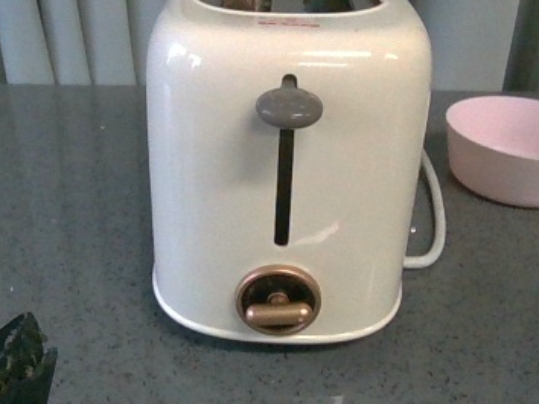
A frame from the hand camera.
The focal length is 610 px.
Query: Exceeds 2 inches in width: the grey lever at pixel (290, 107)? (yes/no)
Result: No.
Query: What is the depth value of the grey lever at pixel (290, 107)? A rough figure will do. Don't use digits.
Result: Eight inches.
